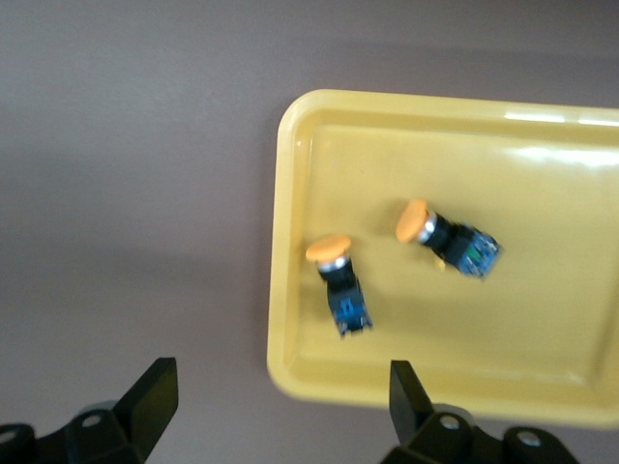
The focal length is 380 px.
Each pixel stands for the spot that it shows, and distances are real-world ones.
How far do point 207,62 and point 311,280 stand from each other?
20.7cm

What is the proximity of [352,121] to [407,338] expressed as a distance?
20.5 centimetres

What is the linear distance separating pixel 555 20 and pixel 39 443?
39.0 cm

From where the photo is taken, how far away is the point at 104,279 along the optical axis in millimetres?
355

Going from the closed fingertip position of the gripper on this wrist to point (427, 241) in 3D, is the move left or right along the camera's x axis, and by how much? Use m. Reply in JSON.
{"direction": "right", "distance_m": 0.102}

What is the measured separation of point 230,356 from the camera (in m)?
0.365

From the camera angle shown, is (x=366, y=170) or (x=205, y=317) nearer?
(x=366, y=170)

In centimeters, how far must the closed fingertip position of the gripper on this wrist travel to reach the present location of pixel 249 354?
21.4

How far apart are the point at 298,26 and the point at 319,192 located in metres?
0.134

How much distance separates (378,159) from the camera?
316mm

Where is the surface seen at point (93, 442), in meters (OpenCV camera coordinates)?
(-0.058, 0.055, 0.098)

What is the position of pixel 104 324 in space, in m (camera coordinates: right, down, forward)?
(-0.204, 0.089, 0.365)

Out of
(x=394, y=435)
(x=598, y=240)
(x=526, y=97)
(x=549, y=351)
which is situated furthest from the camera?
(x=394, y=435)

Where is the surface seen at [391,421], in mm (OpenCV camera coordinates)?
(79, 188, 371)

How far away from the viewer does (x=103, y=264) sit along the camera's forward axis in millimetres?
351

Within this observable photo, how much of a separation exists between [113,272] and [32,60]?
7.62 inches

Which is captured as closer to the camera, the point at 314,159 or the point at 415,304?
the point at 314,159

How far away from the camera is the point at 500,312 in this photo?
34.1 centimetres

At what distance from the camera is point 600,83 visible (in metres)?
0.293

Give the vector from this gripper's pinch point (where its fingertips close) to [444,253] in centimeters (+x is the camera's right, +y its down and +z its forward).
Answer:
(11.8, -4.3, 13.8)

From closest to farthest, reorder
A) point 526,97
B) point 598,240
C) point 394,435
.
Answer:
point 526,97 < point 598,240 < point 394,435

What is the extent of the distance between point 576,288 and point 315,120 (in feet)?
0.899

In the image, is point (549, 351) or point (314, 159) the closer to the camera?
point (314, 159)

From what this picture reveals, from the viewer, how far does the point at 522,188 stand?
31.5cm

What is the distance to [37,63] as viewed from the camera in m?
0.314

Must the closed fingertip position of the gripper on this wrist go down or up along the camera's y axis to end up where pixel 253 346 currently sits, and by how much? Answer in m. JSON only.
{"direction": "down", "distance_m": 0.050}

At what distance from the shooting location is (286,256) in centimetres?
31.4
